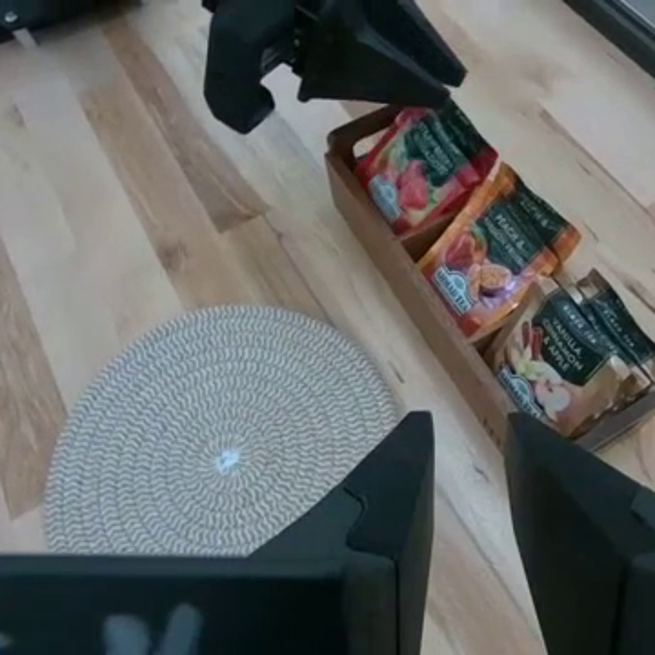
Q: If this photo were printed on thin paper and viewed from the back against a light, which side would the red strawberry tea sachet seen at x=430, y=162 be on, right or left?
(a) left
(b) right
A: a
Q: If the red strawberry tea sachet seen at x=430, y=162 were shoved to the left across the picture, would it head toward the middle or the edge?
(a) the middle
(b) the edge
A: a
